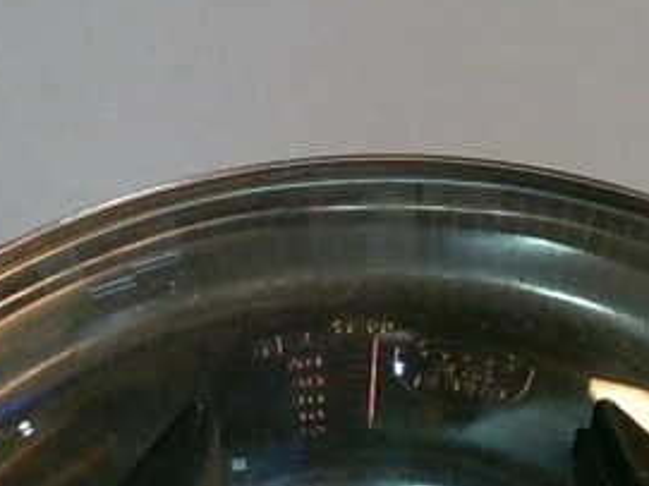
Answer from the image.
I'm trying to tell which is farther from the camera, the spot at (53, 68) or the spot at (525, 262). Reply in plain English.
Farther: the spot at (53, 68)
The spot at (267, 73) is how far from the camera? Reply in plain English.
That's 15.8 inches.
Check whether the distance from the camera to the spot at (465, 120) exceeds 20 inches.
Nope.
Is the spot at (607, 159) farther from the camera than the spot at (587, 331), or is it the other way around? Reply in plain English.
I think the spot at (607, 159).
